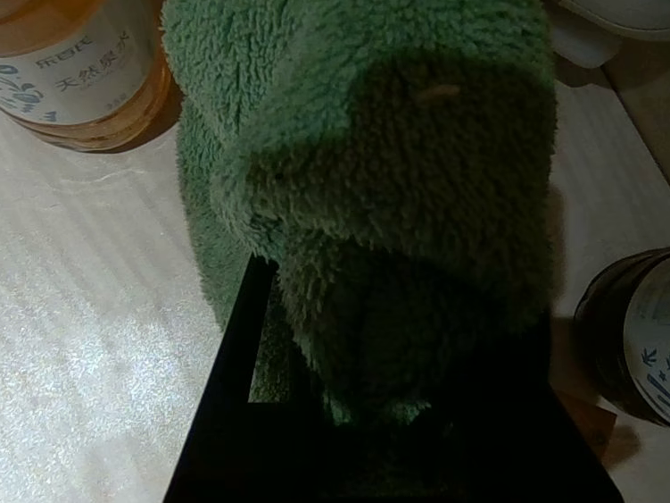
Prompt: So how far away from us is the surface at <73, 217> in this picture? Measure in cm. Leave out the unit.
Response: 23.5

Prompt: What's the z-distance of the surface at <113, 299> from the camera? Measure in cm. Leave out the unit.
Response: 23.3

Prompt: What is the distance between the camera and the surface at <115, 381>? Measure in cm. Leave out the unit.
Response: 22.9

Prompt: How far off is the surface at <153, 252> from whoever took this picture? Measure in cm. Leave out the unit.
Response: 23.7

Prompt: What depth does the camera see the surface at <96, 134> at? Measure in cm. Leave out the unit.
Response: 20.6

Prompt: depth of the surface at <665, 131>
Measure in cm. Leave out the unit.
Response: 23.7

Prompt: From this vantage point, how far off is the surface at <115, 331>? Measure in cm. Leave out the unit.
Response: 23.2

